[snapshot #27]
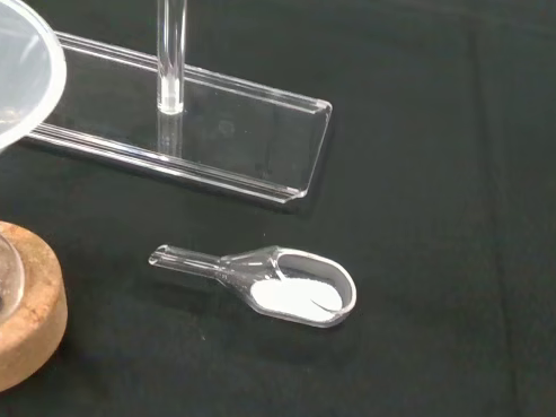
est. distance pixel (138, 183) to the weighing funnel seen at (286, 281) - 11.1 centimeters
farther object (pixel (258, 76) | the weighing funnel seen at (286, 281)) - pixel (258, 76)
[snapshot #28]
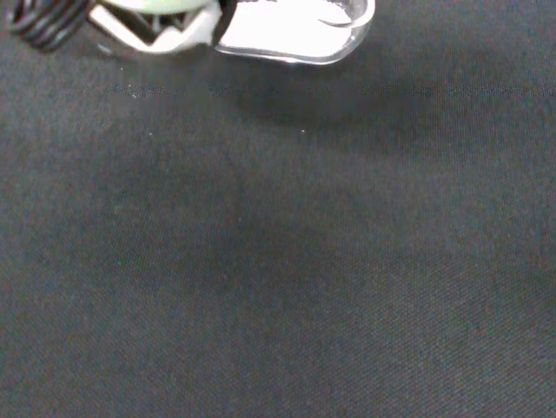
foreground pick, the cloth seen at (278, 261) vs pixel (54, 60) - the cloth seen at (278, 261)
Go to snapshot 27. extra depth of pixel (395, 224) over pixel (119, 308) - 6.6 centimeters
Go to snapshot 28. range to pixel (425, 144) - 15.8 centimeters
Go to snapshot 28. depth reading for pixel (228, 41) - 17.0 centimeters
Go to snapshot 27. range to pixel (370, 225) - 40.4 centimeters
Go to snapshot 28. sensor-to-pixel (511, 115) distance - 16.4 centimeters
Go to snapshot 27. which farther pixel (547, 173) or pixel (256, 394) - pixel (547, 173)
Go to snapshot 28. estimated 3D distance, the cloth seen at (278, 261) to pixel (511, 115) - 8.7 centimeters
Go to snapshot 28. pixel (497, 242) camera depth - 14.1 centimeters
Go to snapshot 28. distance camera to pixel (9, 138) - 15.4 centimeters
